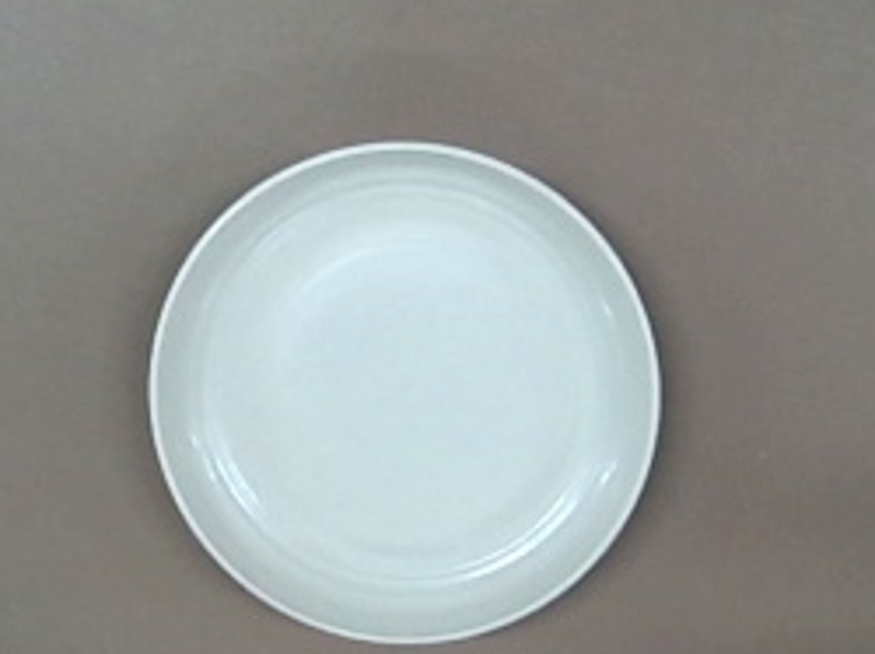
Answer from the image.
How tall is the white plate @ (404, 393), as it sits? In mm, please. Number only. 19
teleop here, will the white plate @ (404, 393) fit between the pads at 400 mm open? Yes
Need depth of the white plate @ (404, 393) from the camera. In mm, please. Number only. 547
